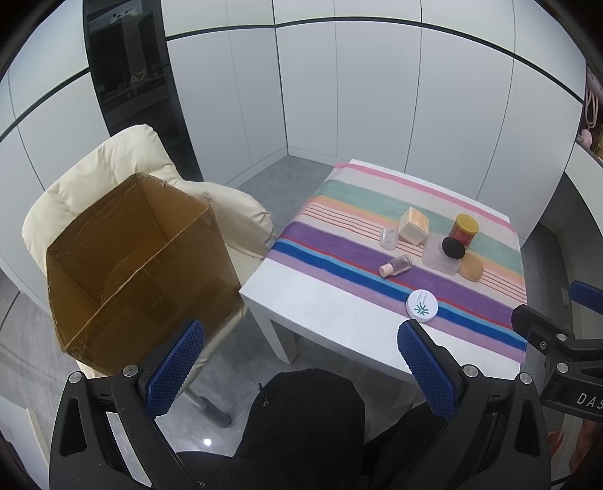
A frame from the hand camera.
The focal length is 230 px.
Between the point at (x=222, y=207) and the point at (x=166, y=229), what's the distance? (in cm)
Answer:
16.9 cm
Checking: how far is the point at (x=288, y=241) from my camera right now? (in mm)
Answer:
457 mm
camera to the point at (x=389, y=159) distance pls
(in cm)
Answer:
122.0 cm
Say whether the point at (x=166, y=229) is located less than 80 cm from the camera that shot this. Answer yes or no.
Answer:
yes
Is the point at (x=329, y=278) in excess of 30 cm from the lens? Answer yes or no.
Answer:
yes
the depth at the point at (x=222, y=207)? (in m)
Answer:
0.470 m
